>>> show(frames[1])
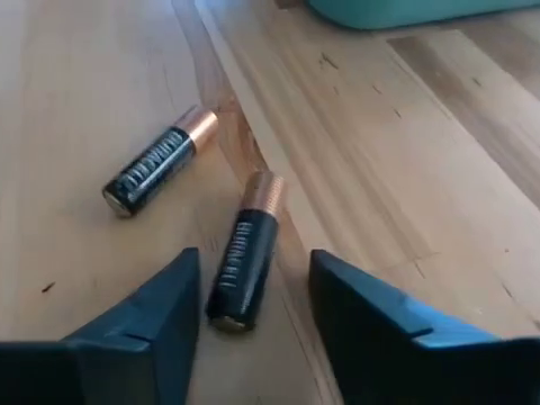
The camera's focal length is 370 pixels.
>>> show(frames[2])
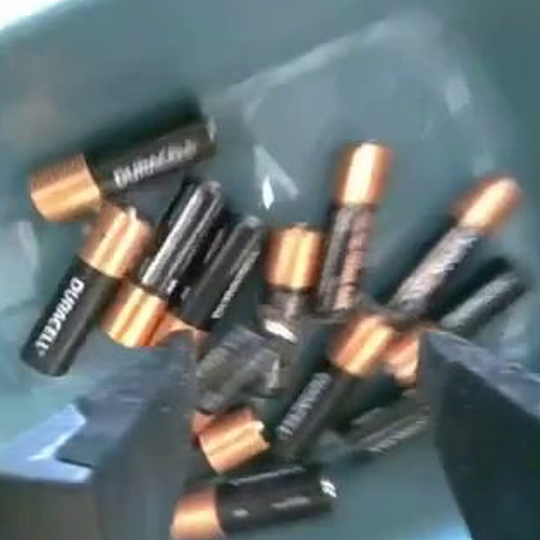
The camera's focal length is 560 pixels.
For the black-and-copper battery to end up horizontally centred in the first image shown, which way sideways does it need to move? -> Right.
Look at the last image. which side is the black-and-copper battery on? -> Left.
